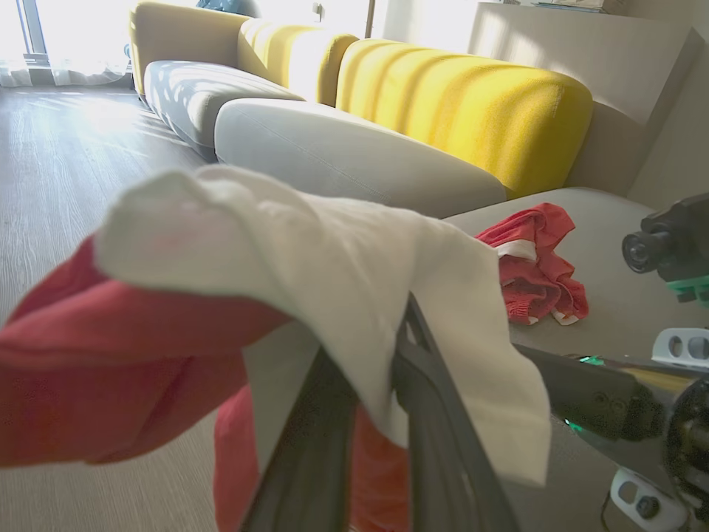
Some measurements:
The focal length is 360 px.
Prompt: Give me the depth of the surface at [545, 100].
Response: 3.1 feet.

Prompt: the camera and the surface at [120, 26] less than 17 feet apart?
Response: yes

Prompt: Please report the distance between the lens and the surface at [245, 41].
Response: It's roughly 7.4 feet from the lens.

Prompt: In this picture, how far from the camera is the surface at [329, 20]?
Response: Its depth is about 6.7 feet.

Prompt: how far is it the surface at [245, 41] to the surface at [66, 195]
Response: They're about 5.0 feet apart.

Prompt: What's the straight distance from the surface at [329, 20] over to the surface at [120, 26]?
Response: My estimate is 6.0 feet.

